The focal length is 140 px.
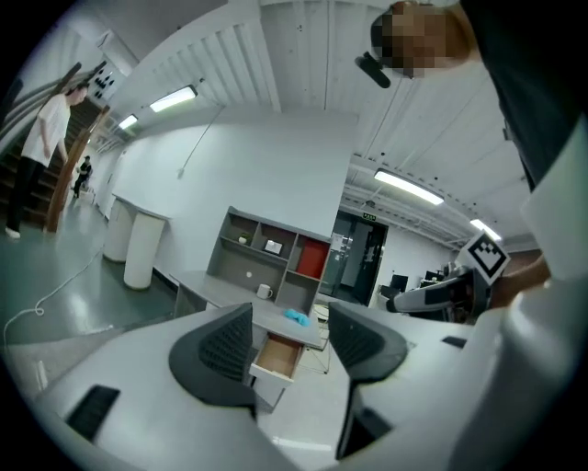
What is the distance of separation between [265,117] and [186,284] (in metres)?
2.01

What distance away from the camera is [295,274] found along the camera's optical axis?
109.9 centimetres

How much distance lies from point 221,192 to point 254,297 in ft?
3.56

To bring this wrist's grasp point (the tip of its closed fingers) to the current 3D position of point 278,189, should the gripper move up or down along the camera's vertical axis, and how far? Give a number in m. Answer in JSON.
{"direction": "up", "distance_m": 0.485}

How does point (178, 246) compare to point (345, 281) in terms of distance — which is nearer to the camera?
point (178, 246)

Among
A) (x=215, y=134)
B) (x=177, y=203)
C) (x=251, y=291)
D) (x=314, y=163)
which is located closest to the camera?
(x=251, y=291)

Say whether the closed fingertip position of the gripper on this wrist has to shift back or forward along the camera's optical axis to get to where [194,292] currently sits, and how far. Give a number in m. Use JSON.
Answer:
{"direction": "forward", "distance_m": 0.572}

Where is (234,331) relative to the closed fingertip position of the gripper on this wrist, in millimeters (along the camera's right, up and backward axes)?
(-43, -4, 41)

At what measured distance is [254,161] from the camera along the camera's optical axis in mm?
1339

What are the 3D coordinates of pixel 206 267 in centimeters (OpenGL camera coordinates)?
(-86.2, -31.5, -121.3)

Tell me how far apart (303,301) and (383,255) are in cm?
343.6

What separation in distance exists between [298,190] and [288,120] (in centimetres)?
102.8

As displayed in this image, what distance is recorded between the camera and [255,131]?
1427 millimetres

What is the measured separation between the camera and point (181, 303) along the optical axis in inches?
30.30

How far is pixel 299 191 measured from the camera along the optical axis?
4.012 feet

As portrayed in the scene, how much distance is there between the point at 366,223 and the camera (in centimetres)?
394.9

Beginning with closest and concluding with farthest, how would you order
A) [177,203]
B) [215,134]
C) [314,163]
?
[314,163] → [177,203] → [215,134]

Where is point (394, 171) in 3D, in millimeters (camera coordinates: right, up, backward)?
(1718, 1089, -1937)

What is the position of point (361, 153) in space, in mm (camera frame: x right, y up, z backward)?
(1107, 1346, -1942)

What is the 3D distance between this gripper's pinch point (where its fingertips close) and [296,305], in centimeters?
108.0

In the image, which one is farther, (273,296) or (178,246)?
(178,246)

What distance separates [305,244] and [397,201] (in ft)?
8.77

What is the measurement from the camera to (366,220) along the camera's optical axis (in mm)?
3896

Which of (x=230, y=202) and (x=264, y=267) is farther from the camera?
(x=230, y=202)

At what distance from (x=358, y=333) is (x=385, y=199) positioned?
10.783 ft

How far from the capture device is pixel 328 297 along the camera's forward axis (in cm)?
359.0

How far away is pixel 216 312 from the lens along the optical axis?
7.0cm
